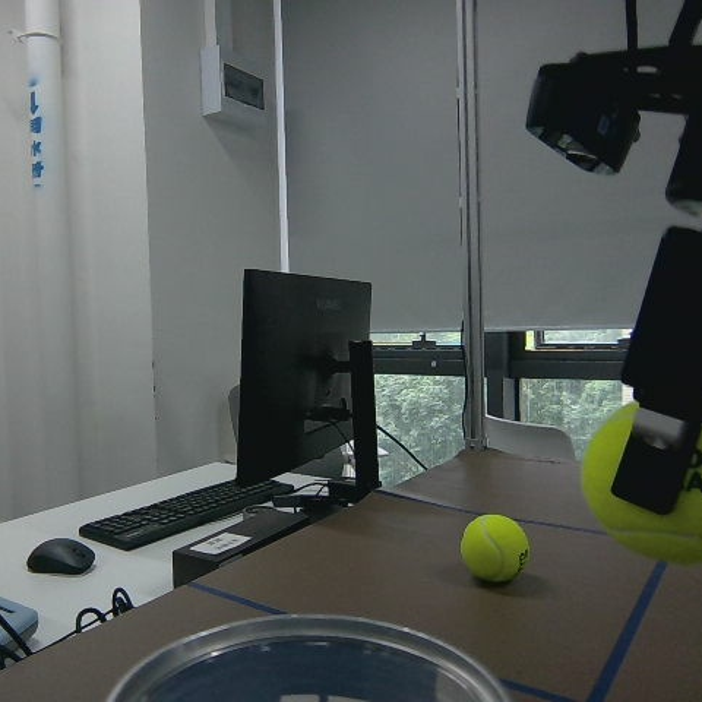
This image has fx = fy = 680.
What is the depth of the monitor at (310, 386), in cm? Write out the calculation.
True size ≈ 31.2 cm
Edges: (308, 461), (315, 277)
Apparent size = √((315 − 308)² + (461 − 277)²) = 184 px
Depth = focal length × true size / apparent size = 680 × 31.2 / 184 = 115.3 cm
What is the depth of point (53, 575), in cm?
101.2
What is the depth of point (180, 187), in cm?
244.2
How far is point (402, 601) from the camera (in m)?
0.653
